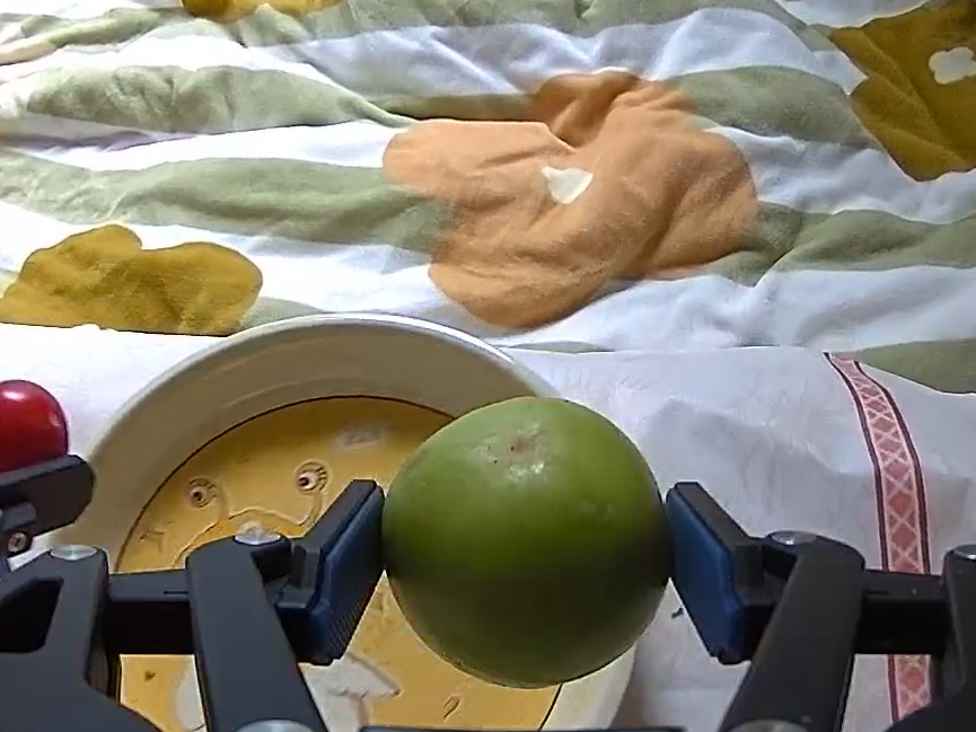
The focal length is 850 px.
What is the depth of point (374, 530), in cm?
12.5
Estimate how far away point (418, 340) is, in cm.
28.9
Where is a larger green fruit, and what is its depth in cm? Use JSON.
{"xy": [525, 540], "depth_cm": 11.4}
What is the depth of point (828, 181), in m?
0.598
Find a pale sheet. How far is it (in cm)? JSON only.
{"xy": [733, 420], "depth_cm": 29.4}
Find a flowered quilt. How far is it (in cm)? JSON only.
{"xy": [395, 81], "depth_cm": 71.3}
